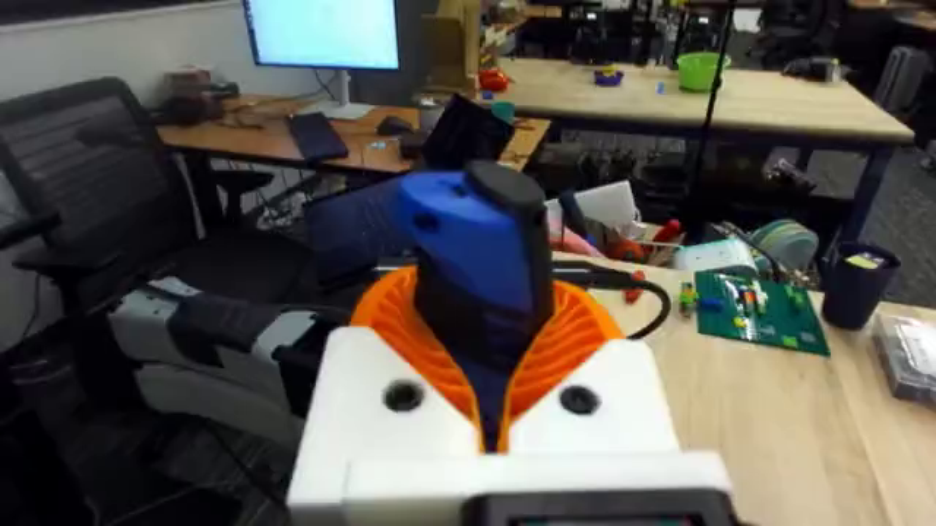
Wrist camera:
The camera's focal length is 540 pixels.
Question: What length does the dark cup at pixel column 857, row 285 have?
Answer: 12.1 cm

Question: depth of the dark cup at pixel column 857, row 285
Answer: 70.4 cm

